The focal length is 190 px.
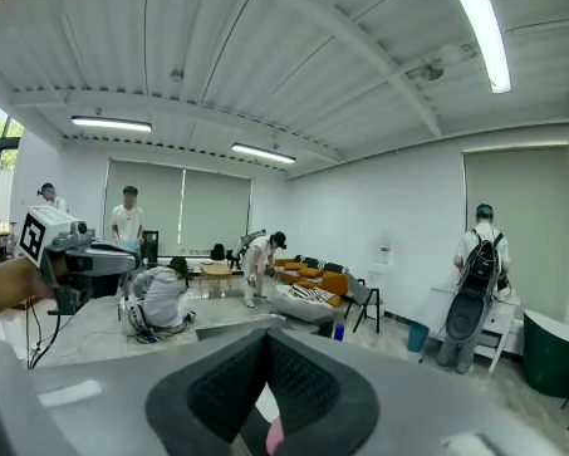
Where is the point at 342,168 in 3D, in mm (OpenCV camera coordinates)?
(1288, -1307, 4083)

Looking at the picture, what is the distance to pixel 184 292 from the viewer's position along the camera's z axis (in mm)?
1911

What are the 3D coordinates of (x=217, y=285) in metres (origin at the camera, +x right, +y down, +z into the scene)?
(-1.460, 1.280, 3.917)

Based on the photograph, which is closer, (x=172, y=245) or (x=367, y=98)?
(x=367, y=98)

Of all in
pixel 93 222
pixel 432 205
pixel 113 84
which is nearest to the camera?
pixel 113 84

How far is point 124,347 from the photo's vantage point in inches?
53.39

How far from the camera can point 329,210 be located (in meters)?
4.33

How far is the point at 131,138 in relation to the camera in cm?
315.2

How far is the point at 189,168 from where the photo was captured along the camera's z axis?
4.26 metres

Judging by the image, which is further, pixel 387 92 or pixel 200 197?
pixel 200 197

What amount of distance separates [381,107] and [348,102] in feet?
1.50

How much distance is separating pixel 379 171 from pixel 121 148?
18.080 feet

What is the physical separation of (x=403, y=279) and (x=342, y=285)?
124.7 cm

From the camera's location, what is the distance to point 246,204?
5135mm

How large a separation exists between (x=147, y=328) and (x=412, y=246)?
3.80 m

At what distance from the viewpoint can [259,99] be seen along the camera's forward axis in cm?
228.6

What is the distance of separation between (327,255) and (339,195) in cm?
138.1

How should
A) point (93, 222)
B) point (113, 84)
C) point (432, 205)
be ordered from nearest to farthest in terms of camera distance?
point (113, 84) → point (432, 205) → point (93, 222)

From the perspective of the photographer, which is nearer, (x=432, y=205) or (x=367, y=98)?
(x=367, y=98)

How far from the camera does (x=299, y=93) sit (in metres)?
2.14

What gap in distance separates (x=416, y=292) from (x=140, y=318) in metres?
3.78

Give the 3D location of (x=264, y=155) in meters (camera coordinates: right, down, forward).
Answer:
(-0.340, -1.286, 3.219)

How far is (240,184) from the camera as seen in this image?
4984 mm
